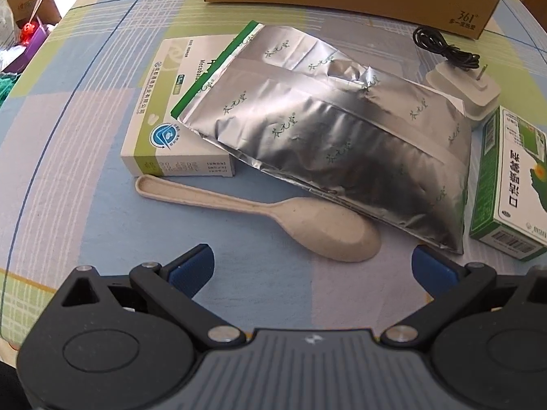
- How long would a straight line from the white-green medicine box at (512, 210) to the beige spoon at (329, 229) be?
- 120 mm
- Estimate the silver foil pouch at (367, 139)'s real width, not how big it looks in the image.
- 76 mm
